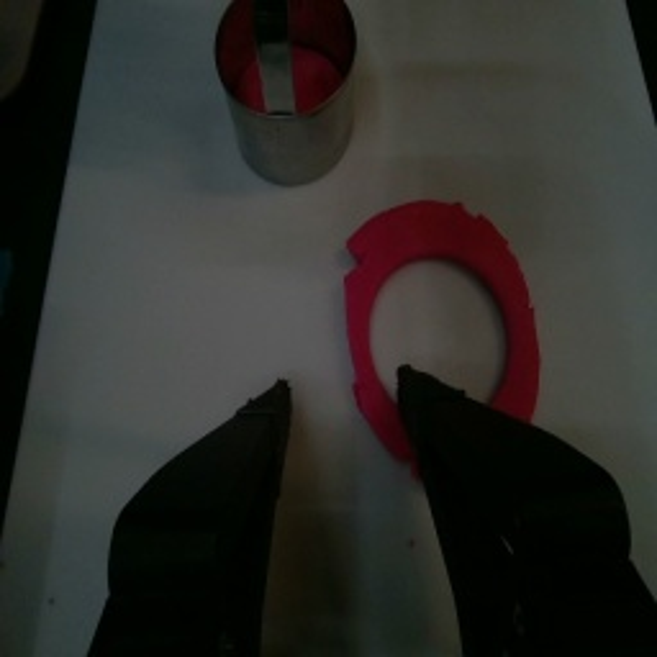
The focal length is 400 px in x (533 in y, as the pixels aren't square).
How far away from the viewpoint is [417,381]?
12.9 centimetres

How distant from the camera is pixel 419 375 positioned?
0.134 metres

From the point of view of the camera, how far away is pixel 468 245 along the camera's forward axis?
16.3 cm

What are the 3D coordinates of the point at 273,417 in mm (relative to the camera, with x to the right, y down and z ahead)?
(-16, 19, 117)

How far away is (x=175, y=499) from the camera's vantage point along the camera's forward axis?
0.077 meters

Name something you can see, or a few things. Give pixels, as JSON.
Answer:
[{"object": "ring", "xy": [424, 239]}, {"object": "white cutting board", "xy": [155, 286]}]

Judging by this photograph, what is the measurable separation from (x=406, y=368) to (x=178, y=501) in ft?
0.290

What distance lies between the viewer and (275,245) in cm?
16.8

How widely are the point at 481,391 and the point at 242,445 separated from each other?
0.315ft

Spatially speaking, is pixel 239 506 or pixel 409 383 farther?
pixel 409 383

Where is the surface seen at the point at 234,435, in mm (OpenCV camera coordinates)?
(-24, 20, 102)

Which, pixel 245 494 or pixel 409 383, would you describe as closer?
pixel 245 494

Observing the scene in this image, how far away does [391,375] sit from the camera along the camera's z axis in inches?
6.04

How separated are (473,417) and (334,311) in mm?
72

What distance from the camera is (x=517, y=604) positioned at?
7.4cm

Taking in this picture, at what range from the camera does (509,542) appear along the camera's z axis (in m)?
0.075
